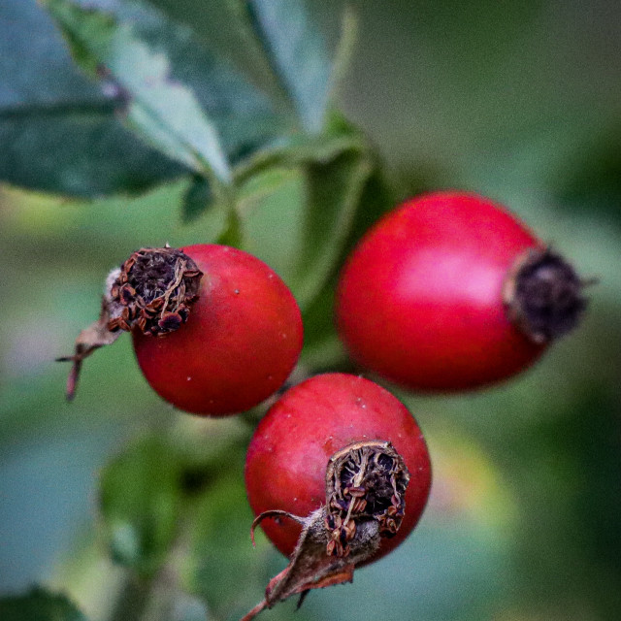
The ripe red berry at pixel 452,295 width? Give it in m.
0.013 meters.
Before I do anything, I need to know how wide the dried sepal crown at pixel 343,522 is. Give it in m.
0.006 meters.
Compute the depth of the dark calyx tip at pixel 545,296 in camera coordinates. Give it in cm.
8.7 centimeters.
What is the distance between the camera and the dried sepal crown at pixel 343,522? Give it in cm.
6.8 centimeters.
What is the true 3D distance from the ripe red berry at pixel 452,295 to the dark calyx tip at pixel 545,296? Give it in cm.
0.7 centimeters.
